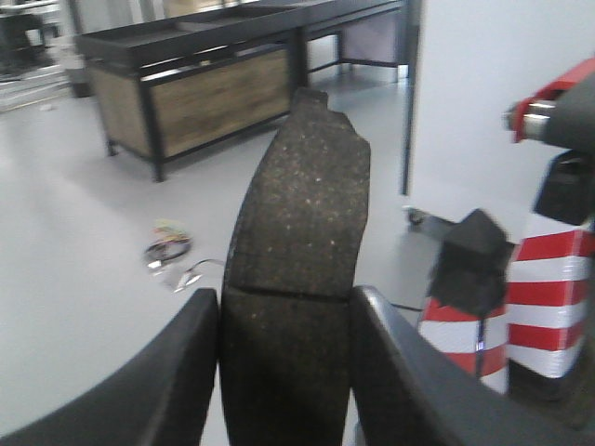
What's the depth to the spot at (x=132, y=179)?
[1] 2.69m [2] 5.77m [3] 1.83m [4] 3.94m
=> [1]
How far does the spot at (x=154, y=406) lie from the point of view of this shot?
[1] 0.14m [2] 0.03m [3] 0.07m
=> [3]
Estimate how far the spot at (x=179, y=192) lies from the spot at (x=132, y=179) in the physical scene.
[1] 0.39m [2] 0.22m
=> [1]
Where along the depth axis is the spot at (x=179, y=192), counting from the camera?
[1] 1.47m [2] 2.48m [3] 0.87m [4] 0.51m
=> [2]
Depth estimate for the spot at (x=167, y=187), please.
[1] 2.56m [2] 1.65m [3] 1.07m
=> [1]
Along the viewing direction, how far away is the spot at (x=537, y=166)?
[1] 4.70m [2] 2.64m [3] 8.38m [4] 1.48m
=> [4]
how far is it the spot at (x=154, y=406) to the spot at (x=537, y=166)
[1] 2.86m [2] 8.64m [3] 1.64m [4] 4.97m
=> [3]
